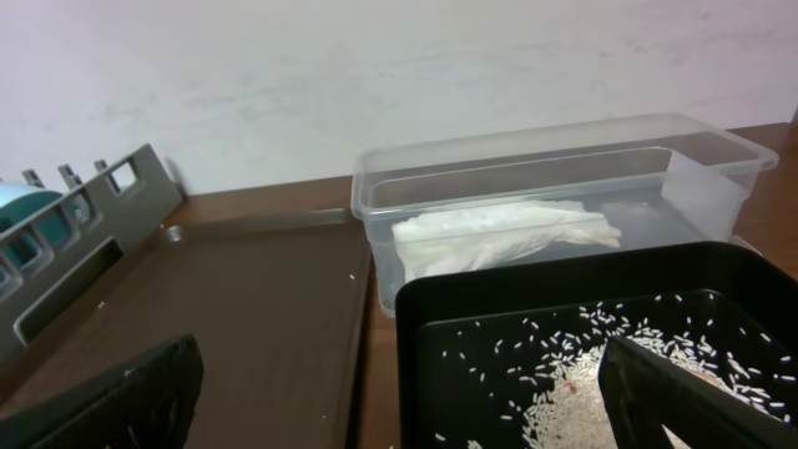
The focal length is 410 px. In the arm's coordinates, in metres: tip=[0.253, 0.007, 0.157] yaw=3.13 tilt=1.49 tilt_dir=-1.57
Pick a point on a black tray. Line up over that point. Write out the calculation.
Black tray: at (700, 272)
Going straight down, the gripper lands: below the image
Error right in the image ~ 0.220 m
Error up in the image ~ 0.198 m
Image right, in the arm's axes = (cos(yaw), sin(yaw)) = (cos(3.13), sin(3.13)) = (-1.000, 0.012)
Image up, in the arm's axes = (-sin(yaw), cos(yaw)) = (-0.012, -1.000)
Move = error right * image right + error up * image up = 0.220 * (-1.000, 0.012) + 0.198 * (-0.012, -1.000) = (-0.222, -0.195) m
Target = tip + move = (0.253, 0.007) + (-0.222, -0.195) = (0.031, -0.188) m
Distance to move = sqrt((-0.222)**2 + (-0.195)**2) = 0.295 m
Lined up before moving (within 0.02 m)? 0.295 >= 0.02, so no
